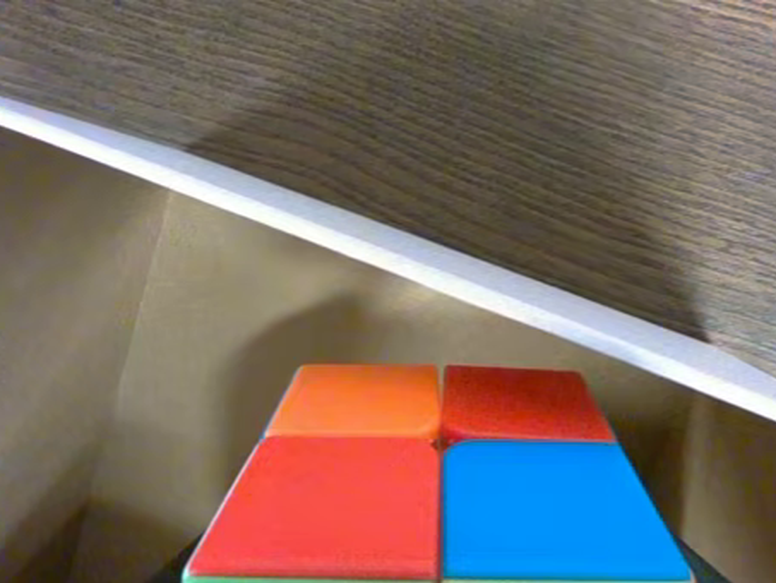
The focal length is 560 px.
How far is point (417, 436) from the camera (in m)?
0.080
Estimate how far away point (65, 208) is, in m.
0.153
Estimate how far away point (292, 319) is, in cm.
18.9
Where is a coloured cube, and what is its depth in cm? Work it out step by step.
Pixel: (346, 400)
Endpoints: (284, 398), (437, 403)
Size in the image = √((437 - 284)² + (403 - 398)²) = 153 px
Real size ≈ 2.5 cm
Depth = focal length · real size / size in the image = 560 · 2.5 / 153 = 9.2 cm
